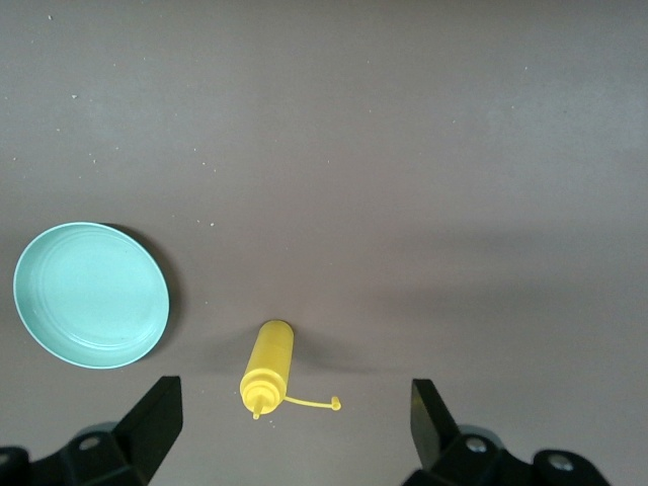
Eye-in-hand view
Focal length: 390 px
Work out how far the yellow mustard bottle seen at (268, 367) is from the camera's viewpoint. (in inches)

15.5 inches

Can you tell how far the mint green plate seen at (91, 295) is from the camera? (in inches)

20.5 inches

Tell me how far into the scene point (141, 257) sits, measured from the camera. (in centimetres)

50.8 centimetres

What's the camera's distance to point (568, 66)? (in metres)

0.466 metres

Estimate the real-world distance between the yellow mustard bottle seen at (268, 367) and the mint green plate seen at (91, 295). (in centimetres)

29.2 centimetres

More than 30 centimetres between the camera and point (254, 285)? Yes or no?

yes

